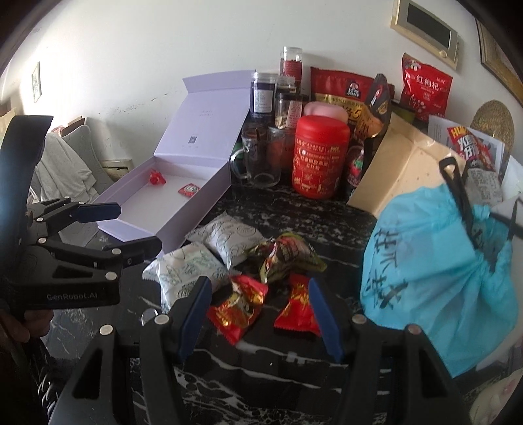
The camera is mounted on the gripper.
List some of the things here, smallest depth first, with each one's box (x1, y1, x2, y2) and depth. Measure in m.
1. red snack packet: [274, 274, 321, 336], 0.203 m
2. red snack packet: [207, 275, 268, 345], 0.203 m
3. white snack packet: [143, 243, 230, 313], 0.214 m
4. green snack packet: [248, 232, 327, 283], 0.232 m
5. white snack packet: [186, 213, 265, 269], 0.255 m
6. brown paper envelope: [347, 113, 465, 217], 0.273 m
7. red plastic canister: [292, 115, 350, 199], 0.308 m
8. glass jar with lid: [250, 72, 278, 124], 0.344 m
9. glass jar with lid: [276, 76, 296, 95], 0.371 m
10. glass mug: [230, 123, 285, 188], 0.374 m
11. glass jar with lid: [280, 46, 303, 93], 0.376 m
12. red snack packet: [178, 183, 200, 197], 0.394 m
13. lavender gift box: [96, 71, 252, 253], 0.396 m
14. red snack packet: [311, 67, 395, 134], 0.401 m
15. red snack packet: [149, 169, 166, 185], 0.425 m

